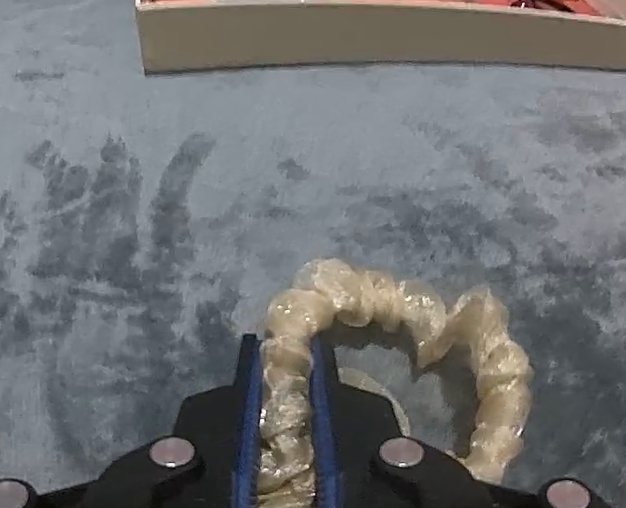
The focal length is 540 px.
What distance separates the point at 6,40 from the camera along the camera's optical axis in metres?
0.242

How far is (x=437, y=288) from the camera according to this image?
16.3 cm

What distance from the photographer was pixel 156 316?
0.150 metres

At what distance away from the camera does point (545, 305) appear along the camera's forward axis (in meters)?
0.161

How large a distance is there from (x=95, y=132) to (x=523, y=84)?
0.204m

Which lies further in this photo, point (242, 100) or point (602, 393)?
point (242, 100)

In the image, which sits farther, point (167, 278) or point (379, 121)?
point (379, 121)

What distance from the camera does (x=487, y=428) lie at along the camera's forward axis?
104 millimetres

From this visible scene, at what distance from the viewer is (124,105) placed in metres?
0.211

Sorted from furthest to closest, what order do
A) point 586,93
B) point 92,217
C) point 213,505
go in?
point 586,93
point 92,217
point 213,505

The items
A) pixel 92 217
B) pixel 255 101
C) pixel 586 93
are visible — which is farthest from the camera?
pixel 586 93

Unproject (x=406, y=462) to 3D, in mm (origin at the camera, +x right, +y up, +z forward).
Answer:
(15, -32, 78)

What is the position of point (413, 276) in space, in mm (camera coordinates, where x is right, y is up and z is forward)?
(31, -7, 165)

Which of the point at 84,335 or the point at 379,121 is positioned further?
the point at 379,121

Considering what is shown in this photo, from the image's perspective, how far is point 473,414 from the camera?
13.6 centimetres

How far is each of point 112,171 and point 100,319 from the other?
0.063m

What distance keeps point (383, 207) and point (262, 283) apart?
52 mm

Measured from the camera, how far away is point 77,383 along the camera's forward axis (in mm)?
134

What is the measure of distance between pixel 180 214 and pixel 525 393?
0.120 meters

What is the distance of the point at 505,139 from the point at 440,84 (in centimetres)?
4.4

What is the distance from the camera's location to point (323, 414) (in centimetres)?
9.2

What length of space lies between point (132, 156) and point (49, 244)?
0.049 metres

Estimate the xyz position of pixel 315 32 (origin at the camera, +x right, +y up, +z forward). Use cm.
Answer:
(0.2, 9.9, 22.8)
